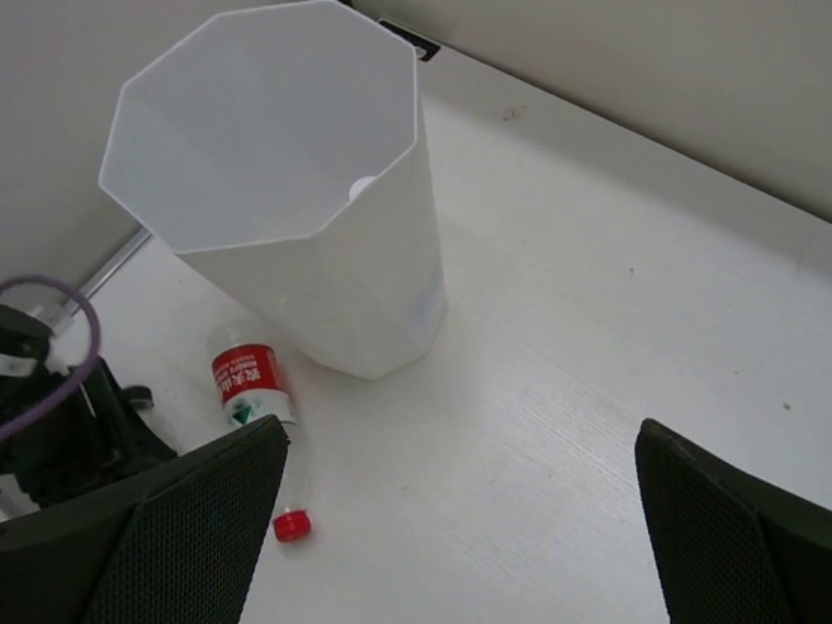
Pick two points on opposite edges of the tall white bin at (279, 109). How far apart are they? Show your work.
Actual span: about 20.7 cm
Opposite edges: (223, 288), (407, 44)
Span in pixels = sqrt((407 - 223)^2 + (288 - 44)^2) = 306 px
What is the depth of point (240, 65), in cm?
45.1
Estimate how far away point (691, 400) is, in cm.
57.5
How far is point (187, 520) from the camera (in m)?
0.10
